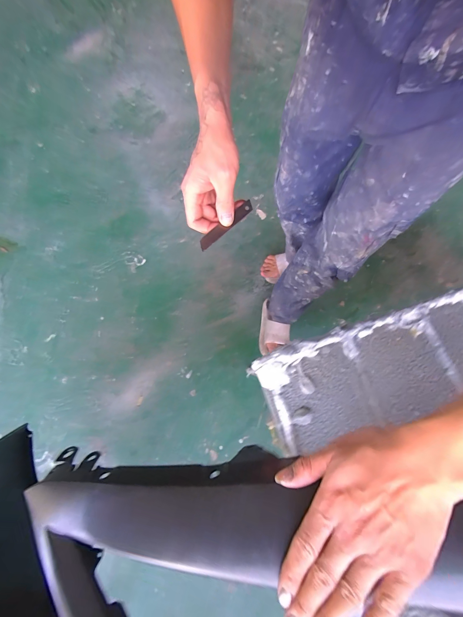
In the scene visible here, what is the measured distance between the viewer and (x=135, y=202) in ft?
4.051

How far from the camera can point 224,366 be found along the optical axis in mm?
1032

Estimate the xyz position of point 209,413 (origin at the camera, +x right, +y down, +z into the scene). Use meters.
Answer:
(-0.086, 0.404, 0.989)

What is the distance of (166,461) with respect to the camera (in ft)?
3.068

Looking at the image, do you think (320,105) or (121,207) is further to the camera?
(121,207)

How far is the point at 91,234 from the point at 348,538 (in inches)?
53.61

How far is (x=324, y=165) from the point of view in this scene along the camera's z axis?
0.564m

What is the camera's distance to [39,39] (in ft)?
4.870

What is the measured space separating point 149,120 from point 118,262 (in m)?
0.794

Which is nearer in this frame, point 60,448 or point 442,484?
point 442,484

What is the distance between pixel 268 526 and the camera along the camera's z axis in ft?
0.790

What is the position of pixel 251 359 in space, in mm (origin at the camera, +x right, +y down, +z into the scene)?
(80, 205, 1035)

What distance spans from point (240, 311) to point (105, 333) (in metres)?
0.581

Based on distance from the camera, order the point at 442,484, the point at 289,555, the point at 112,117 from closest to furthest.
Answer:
the point at 442,484, the point at 289,555, the point at 112,117

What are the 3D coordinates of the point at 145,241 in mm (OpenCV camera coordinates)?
(-398, -311, 1186)

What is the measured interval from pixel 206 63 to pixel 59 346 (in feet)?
3.759

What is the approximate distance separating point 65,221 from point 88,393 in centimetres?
81.1

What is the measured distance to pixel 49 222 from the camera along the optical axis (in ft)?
4.006

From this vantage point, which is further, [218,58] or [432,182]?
[432,182]

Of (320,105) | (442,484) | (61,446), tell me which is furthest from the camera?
(61,446)

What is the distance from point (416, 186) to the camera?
396 millimetres

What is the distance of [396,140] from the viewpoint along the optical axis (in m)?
0.383

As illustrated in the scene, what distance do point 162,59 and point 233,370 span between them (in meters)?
1.753
